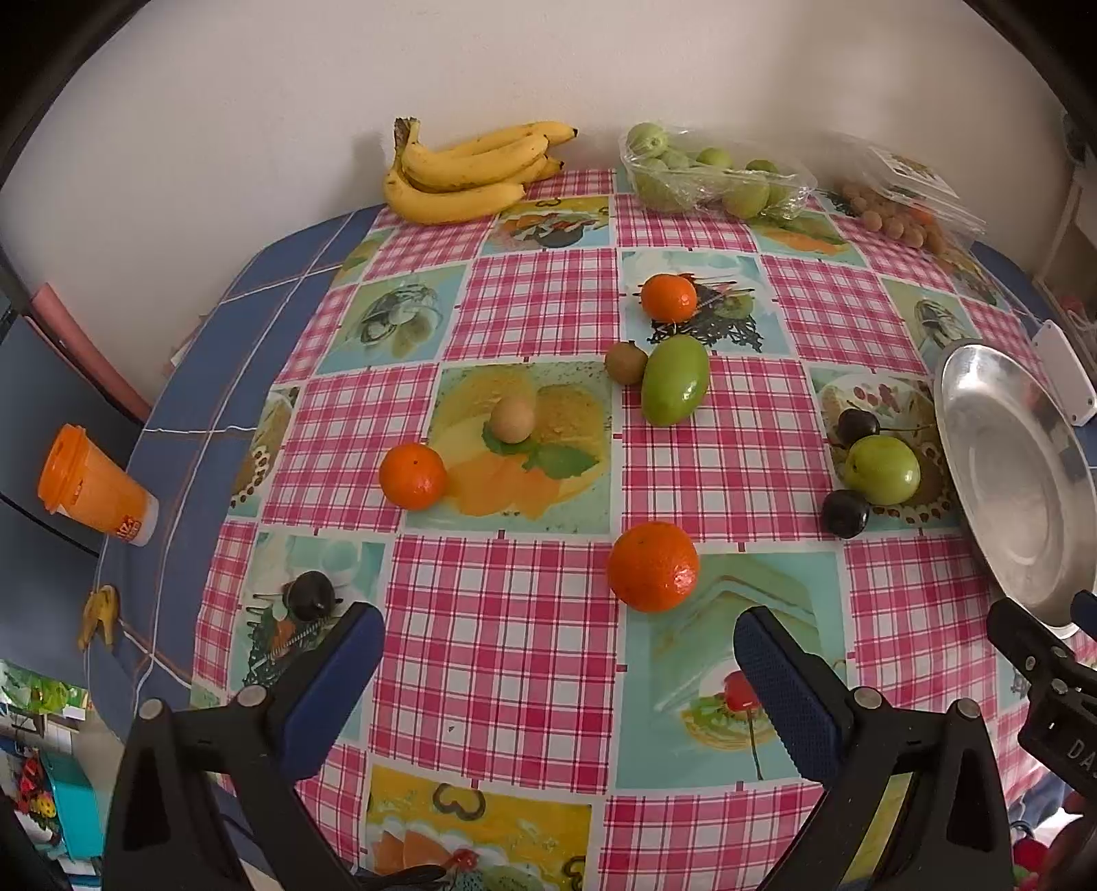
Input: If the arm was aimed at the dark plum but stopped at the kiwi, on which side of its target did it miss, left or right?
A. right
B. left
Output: A.
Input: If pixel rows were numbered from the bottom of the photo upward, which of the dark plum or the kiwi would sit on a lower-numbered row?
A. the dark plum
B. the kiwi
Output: A.
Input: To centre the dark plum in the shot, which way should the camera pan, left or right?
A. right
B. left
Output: B.
